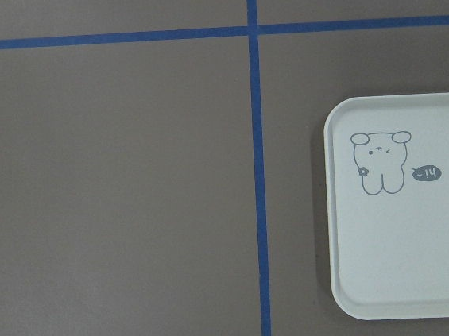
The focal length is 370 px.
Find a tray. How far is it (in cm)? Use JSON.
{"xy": [392, 266], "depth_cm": 36.8}
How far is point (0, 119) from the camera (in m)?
0.387
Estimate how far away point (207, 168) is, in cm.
37.7
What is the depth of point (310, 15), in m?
0.370
